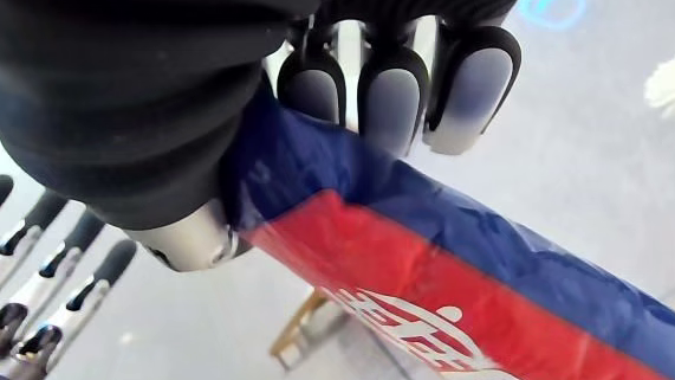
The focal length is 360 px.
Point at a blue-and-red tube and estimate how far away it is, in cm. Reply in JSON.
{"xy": [478, 311], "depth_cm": 7.3}
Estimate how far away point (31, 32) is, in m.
0.040
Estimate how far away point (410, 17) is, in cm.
8.0
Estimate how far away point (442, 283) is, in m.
0.073
